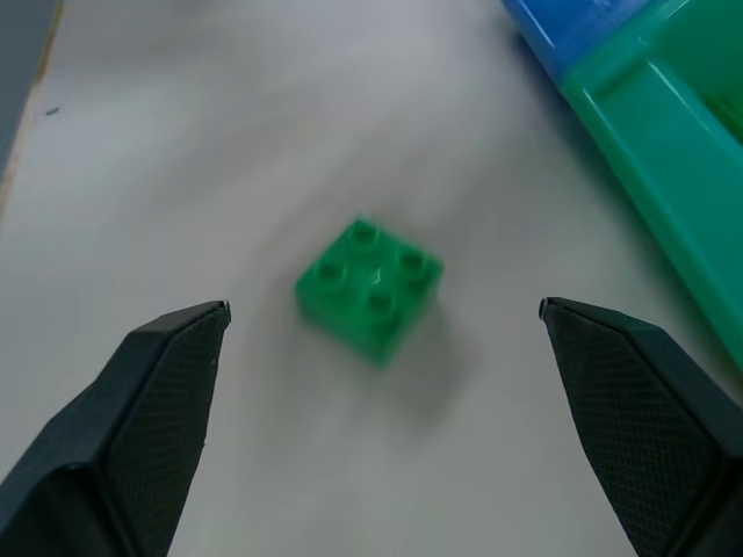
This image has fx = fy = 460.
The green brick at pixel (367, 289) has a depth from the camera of 13.0 centimetres.
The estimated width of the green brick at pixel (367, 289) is 3.3 centimetres.
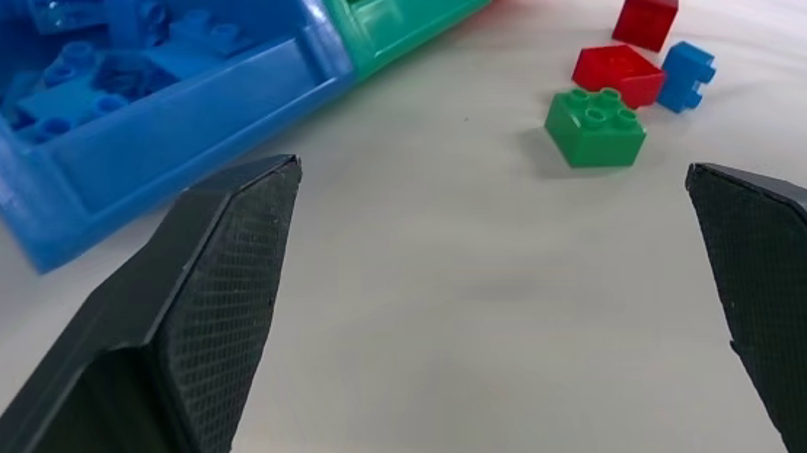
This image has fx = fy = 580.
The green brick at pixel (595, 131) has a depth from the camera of 24.1 centimetres.
